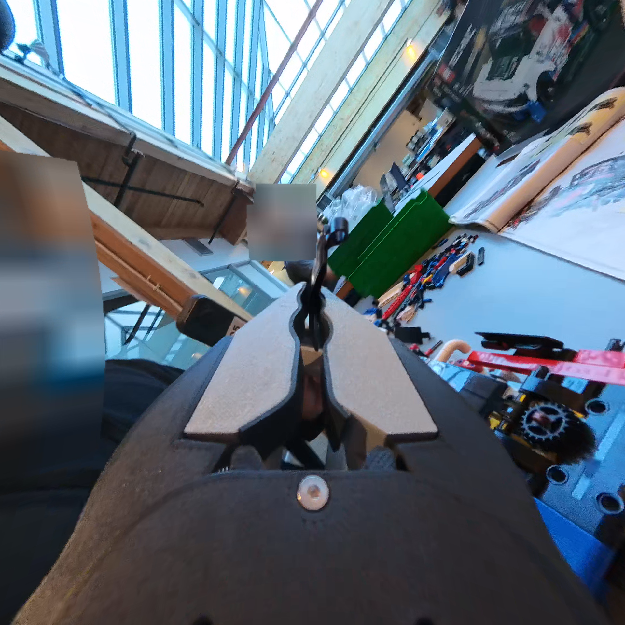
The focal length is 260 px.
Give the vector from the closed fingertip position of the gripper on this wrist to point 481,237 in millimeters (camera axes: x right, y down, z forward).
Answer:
(282, -112, 284)

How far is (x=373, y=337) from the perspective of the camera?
0.096 meters

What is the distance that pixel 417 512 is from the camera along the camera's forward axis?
47 millimetres

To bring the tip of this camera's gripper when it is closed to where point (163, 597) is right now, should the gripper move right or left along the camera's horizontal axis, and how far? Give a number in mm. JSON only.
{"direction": "left", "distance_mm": 21}

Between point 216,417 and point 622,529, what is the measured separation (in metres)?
0.130

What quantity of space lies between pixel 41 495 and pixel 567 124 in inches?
30.41

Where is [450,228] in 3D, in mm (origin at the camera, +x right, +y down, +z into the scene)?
(323, -197, 613)

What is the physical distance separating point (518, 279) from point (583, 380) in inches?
8.04

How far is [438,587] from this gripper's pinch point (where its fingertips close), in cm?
12.8

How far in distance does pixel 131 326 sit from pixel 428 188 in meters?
4.646

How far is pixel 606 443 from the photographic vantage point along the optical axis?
3.80 inches

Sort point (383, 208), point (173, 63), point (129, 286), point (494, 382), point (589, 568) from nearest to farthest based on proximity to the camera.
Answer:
point (589, 568), point (494, 382), point (383, 208), point (129, 286), point (173, 63)

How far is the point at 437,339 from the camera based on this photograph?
335mm

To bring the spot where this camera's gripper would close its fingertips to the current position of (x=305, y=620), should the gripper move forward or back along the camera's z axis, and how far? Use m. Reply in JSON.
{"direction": "back", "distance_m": 0.116}

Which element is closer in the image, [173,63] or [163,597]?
[163,597]

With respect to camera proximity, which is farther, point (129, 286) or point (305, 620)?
point (129, 286)

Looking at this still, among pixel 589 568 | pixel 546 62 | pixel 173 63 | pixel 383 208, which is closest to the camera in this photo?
pixel 589 568

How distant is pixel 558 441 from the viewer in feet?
0.342

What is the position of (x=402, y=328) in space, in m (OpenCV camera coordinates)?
(0.137, 0.024, 0.402)

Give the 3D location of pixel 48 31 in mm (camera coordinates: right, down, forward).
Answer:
(-2596, -2766, 2580)

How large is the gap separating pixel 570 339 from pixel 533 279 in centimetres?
9.7

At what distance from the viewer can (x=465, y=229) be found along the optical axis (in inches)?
20.69

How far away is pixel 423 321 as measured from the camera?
404 millimetres

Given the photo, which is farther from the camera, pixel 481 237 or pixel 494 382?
pixel 481 237

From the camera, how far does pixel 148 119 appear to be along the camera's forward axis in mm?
3812

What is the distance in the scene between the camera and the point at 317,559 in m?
0.042

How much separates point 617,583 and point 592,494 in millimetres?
48
